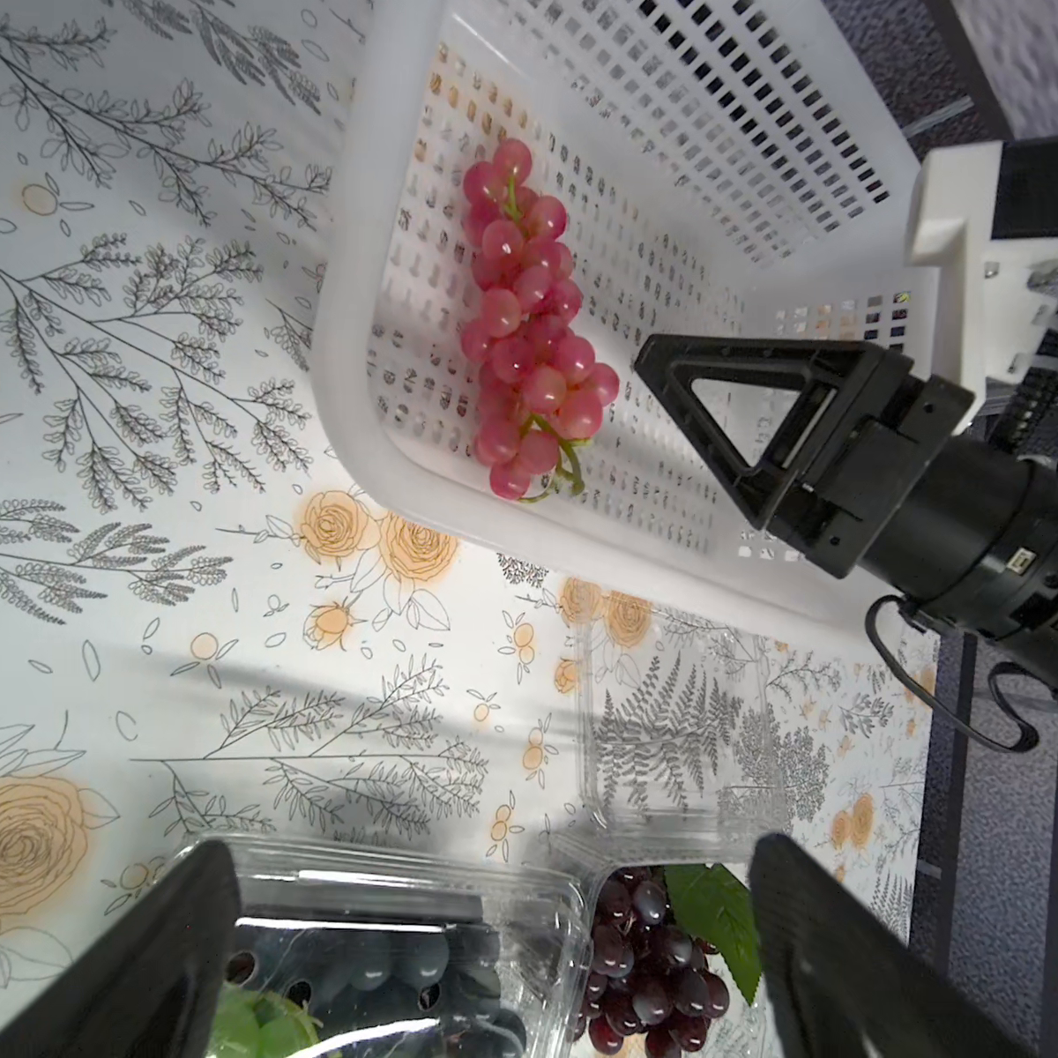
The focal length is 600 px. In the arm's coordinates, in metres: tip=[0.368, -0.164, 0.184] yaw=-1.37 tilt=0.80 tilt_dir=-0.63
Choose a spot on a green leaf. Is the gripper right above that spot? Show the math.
Green leaf: pixel (709, 894)
Going straight down, the gripper lands at: (225, 681)
Gap right in the image ~ 0.240 m
Gap up in the image ~ -0.133 m
Image right, in the arm's axes = (cos(yaw), sin(yaw)) = (cos(-1.37), sin(-1.37)) = (0.199, -0.980)
Image up, in the arm's axes = (-sin(yaw), cos(yaw)) = (0.980, 0.199)
Move = gap right * image right + gap up * image up = 0.240 * (0.199, -0.980) + (-0.133) * (0.980, 0.199) = (-0.083, -0.262) m
New position = tip + move = (0.368, -0.164) + (-0.083, -0.262) = (0.285, -0.426) m
Distance to move = sqrt((-0.083)**2 + (-0.262)**2) = 0.275 m
Lined up (within 0.02 m)? 0.275 >= 0.02, so no
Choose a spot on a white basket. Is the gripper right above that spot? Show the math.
White basket: pixel (703, 122)
Going straight down, the gripper lands at: (225, 681)
Gap right in the image ~ 0.217 m
Gap up in the image ~ 0.254 m
Image right, in the arm's axes = (cos(yaw), sin(yaw)) = (cos(-1.37), sin(-1.37)) = (0.199, -0.980)
Image up, in the arm's axes = (-sin(yaw), cos(yaw)) = (0.980, 0.199)
Move = gap right * image right + gap up * image up = 0.217 * (0.199, -0.980) + 0.254 * (0.980, 0.199) = (0.292, -0.162) m
New position = tip + move = (0.368, -0.164) + (0.292, -0.162) = (0.660, -0.326) m
Distance to move = sqrt(0.292**2 + (-0.162)**2) = 0.334 m
Lined up (within 0.02 m)? 0.334 >= 0.02, so no
